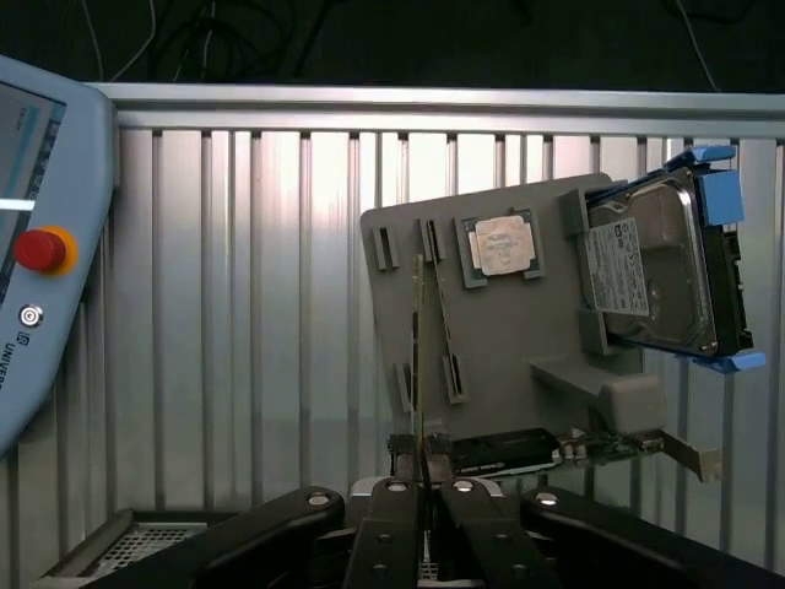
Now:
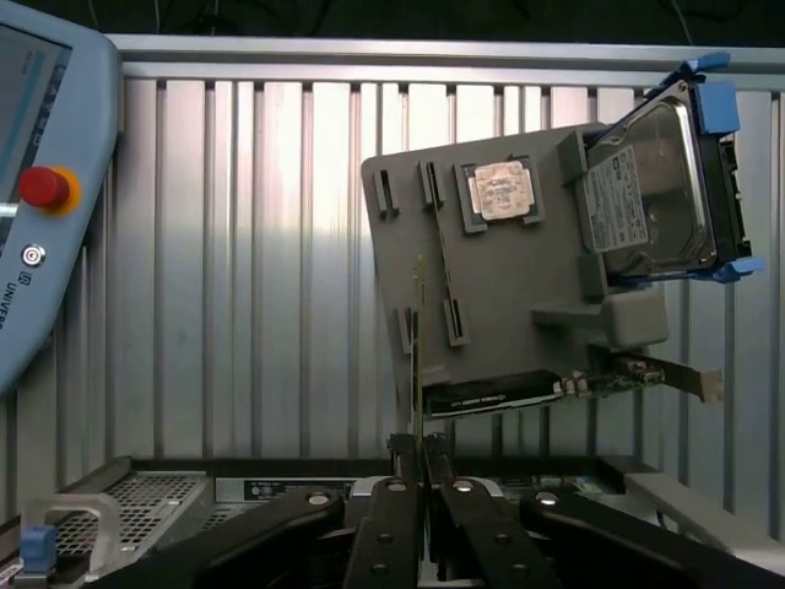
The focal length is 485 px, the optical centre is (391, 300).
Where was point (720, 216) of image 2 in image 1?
[722, 305]
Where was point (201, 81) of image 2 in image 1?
[197, 131]
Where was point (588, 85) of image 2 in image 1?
[590, 133]
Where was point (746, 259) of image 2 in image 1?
[747, 353]
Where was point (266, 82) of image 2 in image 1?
[264, 131]
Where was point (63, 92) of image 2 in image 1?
[57, 149]
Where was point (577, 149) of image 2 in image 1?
[579, 206]
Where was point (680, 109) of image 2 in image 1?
[683, 196]
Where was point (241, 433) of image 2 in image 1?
[241, 483]
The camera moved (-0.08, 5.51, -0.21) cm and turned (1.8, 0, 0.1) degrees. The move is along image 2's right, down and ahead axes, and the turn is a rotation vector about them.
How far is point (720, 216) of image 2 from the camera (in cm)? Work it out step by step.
Same point in image 1: (722, 305)
Lens distortion: small
Corrected for the turn = (722, 305) rotated by (-1.8, 0, -0.1) degrees = (722, 320)
Disparity in y = 320 - 216 = 104 px
Pixels from centre = 320 - 300 = 20 px
Depth = (focal length * move down - pixels from centre * move ahead) / disparity = (485 * 5.51 - 20 * (-0.21)) / 104 = (2672.35 - (-4.2)) / 104 = 2676.55 / 104 = 25.7 cm
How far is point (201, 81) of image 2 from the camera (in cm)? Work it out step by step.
Same point in image 1: (197, 131)
Lens distortion: small
Corrected for the turn = (197, 131) rotated by (-1.8, 0, -0.1) degrees = (199, 148)
Disparity in y = 148 - 81 = 67 px
Pixels from centre = 148 - 300 = -152 px
Depth = (focal length * move down - pixels from centre * move ahead) / disparity = (485 * 5.51 - (-152) * (-0.21)) / 67 = (2672.35 - 31.92) / 67 = 2640.43 / 67 = 39.4 cm
